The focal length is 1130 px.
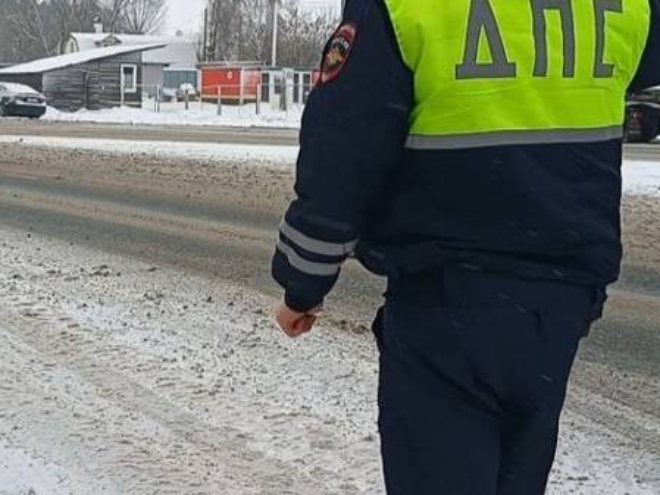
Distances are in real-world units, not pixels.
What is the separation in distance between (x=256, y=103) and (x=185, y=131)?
641 inches

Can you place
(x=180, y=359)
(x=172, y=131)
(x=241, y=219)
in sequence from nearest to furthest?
(x=180, y=359), (x=241, y=219), (x=172, y=131)

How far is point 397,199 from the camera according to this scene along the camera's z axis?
89.5 inches

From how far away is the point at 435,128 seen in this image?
7.23 ft

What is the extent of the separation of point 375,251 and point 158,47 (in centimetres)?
6836

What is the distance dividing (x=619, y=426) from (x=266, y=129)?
2899 cm

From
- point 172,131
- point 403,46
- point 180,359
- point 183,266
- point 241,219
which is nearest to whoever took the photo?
point 403,46

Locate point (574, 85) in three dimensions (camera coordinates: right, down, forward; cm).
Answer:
(48, -32, 230)

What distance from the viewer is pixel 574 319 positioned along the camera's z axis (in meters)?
2.34

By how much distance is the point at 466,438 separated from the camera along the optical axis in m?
2.26

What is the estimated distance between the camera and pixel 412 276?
2287mm

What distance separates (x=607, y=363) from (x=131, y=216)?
7.31 m

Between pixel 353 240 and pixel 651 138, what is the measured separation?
27796mm

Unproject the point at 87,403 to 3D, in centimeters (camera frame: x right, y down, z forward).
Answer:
(-118, 76, 545)

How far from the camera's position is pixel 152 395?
18.5ft

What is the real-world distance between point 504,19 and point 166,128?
106 feet

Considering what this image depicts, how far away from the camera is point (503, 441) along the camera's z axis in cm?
236

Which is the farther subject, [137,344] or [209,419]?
[137,344]

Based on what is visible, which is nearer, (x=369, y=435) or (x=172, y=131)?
(x=369, y=435)

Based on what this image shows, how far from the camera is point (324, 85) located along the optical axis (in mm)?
2230

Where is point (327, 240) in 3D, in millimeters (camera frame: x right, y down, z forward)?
(-7, -15, 2282)

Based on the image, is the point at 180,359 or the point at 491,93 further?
the point at 180,359

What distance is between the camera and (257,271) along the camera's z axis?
9.49 meters
